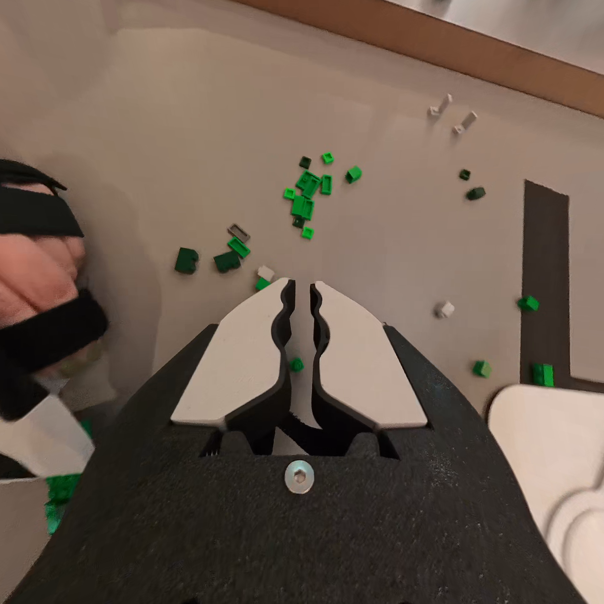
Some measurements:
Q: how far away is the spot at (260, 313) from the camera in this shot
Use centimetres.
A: 10.0 centimetres
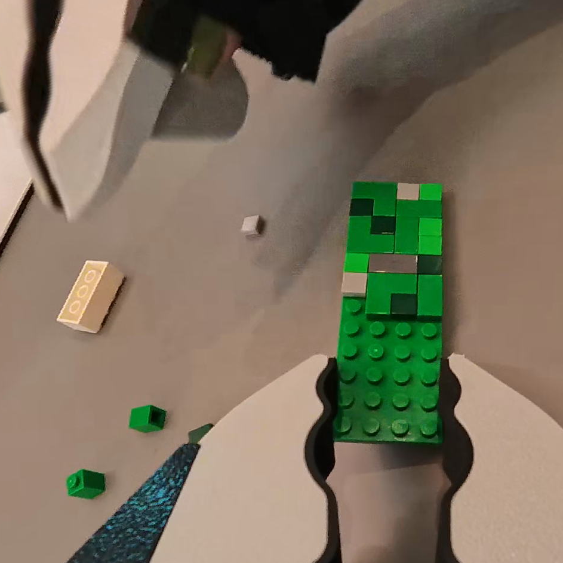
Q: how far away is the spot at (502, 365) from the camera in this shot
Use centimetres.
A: 13.4 centimetres
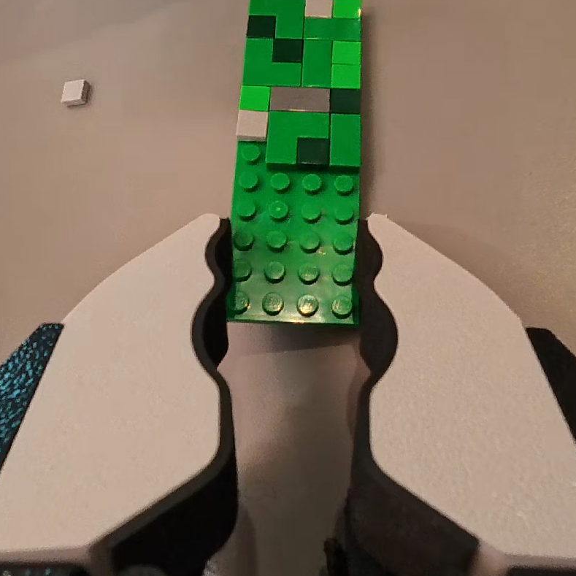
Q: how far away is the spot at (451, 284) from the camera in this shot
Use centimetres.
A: 10.4 centimetres
